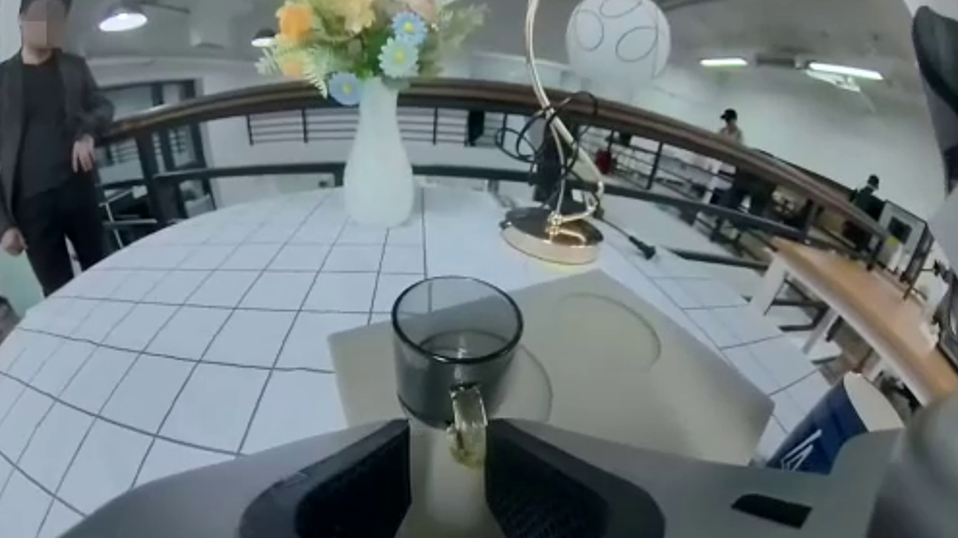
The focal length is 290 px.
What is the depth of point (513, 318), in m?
0.115
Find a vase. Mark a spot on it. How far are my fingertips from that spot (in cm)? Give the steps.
Where the fingertips would meet: at (462, 412), depth ~ 11.0 cm
Vase: at (380, 192), depth ~ 37.4 cm
Ahead = object depth - fingertip depth = 37.4 - 11.0 = 26.4 cm
Right of the fingertips ~ -8.9 cm
Down from the fingertips ~ -16.6 cm
Distance = sqrt(ahead**2 + right**2 + down**2) = sqrt(26.4**2 + (-8.9)**2 + (-16.6)**2) = 32.4 cm
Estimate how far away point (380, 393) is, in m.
0.132
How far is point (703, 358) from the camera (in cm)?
15.7
